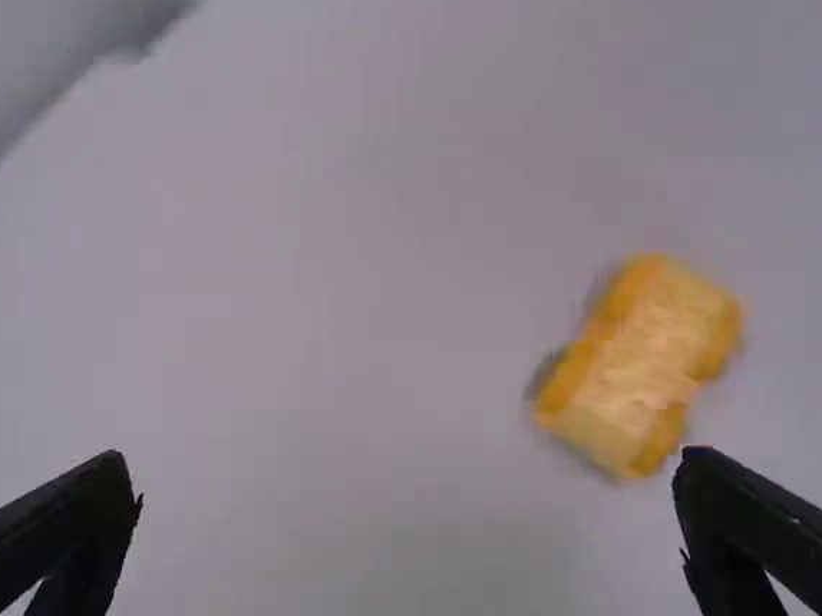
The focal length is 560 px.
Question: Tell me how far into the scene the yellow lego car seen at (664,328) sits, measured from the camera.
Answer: 23.2 cm

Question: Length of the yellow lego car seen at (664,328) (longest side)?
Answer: 9.2 cm

